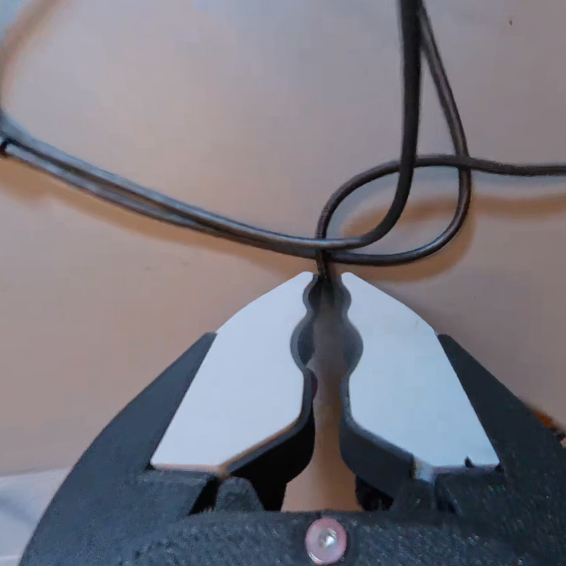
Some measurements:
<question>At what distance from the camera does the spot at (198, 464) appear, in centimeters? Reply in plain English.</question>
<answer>The spot at (198, 464) lies at roughly 6.5 centimeters from the camera.</answer>
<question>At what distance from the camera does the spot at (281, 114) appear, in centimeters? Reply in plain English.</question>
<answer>The spot at (281, 114) lies at roughly 13.8 centimeters from the camera.</answer>
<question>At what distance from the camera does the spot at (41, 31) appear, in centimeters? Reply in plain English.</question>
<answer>The spot at (41, 31) lies at roughly 14.0 centimeters from the camera.</answer>
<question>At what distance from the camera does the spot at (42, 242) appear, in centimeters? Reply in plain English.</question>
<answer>The spot at (42, 242) lies at roughly 15.5 centimeters from the camera.</answer>
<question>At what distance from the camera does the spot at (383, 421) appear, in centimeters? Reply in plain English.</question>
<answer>The spot at (383, 421) lies at roughly 6.8 centimeters from the camera.</answer>
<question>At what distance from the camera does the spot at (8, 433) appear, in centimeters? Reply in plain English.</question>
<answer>The spot at (8, 433) lies at roughly 17.4 centimeters from the camera.</answer>
